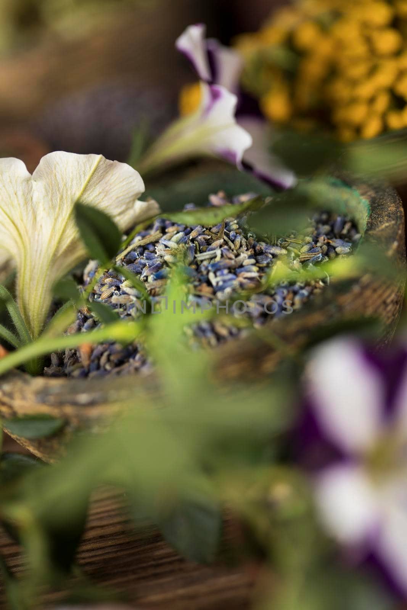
(1) i need the depth for the small green leaf on stem at (97,232)
Use cm. Round it. Number only.
Solution: 21
(2) What's the depth of the pile of dried lavender in this frame? Use cm. Round it. Number only.
Solution: 24
(3) please estimate depth for the white petunia petal at (346,395)
Use cm. Round it. Number only.
Solution: 18
(4) I'm trying to tell which is farther from the camera, the surface at (341,404) or the surface at (30,254).
Solution: surface at (30,254)
(5) Is it the green leaf at (214,213) or the surface at (343,106) that's closer to the camera?
Solution: green leaf at (214,213)
(6) Report the depth value at the surface at (231,237). Use cm. Round it. Number only.
Solution: 25
(7) Report the point-to-point distance between the small green leaf on stem at (97,232) and the white petunia petal at (346,395). Use cm. Round it. Number only.
Solution: 7
